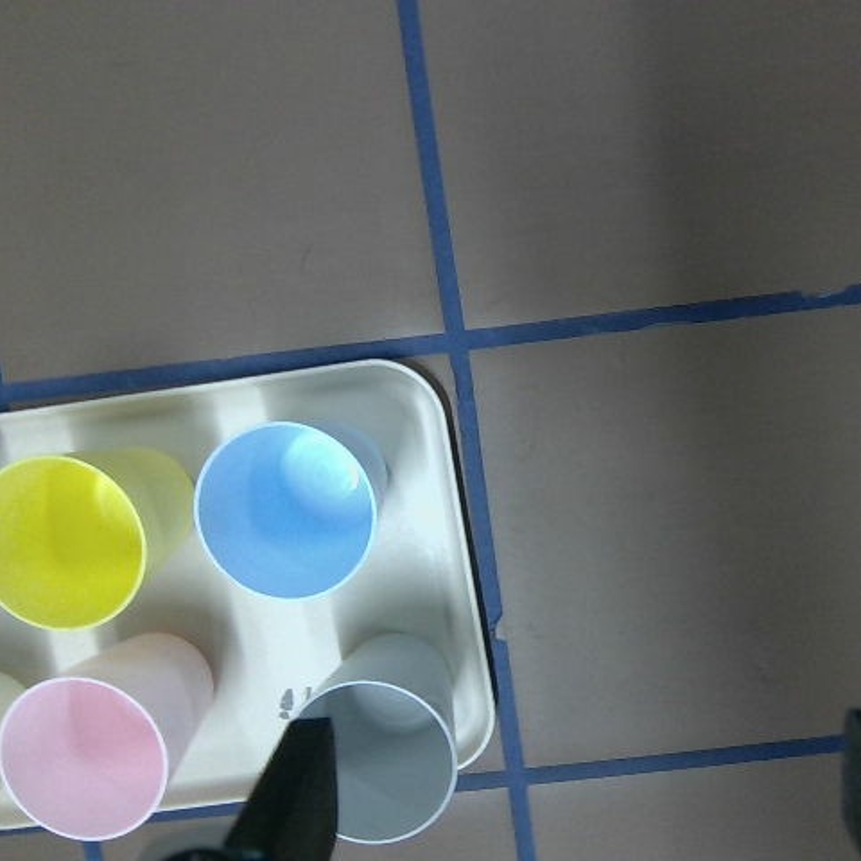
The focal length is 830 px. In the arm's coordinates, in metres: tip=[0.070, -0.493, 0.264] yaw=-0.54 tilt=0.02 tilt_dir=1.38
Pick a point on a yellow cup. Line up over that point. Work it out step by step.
Yellow cup: pixel (70, 530)
Where the gripper would land: (551, 493)
Gap right in the image ≈ -0.233 m
Gap up in the image ≈ -0.006 m
Image right, in the arm's axes = (cos(yaw), sin(yaw)) = (cos(-0.54), sin(-0.54)) = (0.858, -0.514)
Image up, in the arm's axes = (-sin(yaw), cos(yaw)) = (0.514, 0.858)
Move = gap right × image right + gap up × image up = -0.233 × (0.858, -0.514) + (-0.006) × (0.514, 0.858) = (-0.203, 0.115) m
Goal = tip + move = (0.070, -0.493) + (-0.203, 0.115) = (-0.133, -0.378) m
Distance to move = √((-0.203)² + 0.115²) = 0.233 m
Already lined up (within 0.02 m)? 0.233 ≥ 0.02, so no
